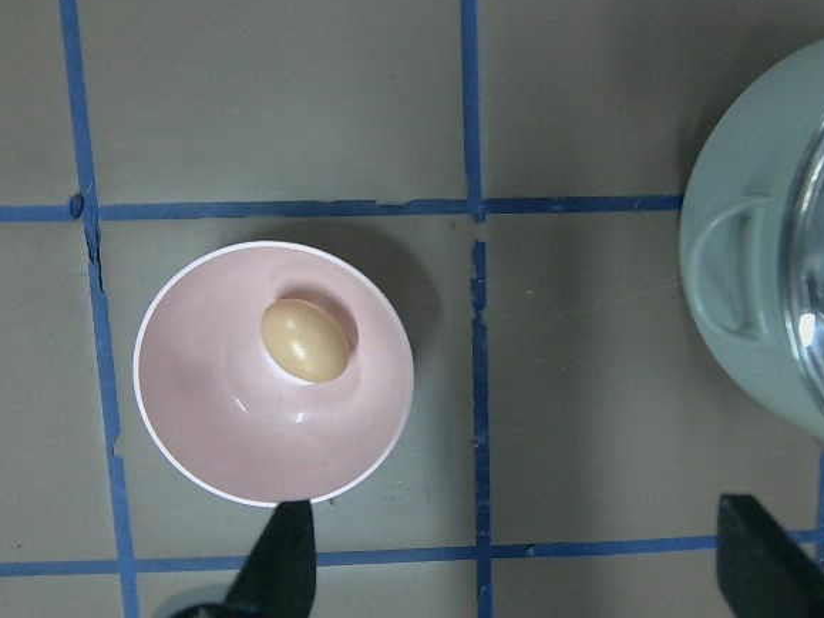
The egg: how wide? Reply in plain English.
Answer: It's about 5.7 centimetres across.
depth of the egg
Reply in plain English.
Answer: It's about 38.5 centimetres away.
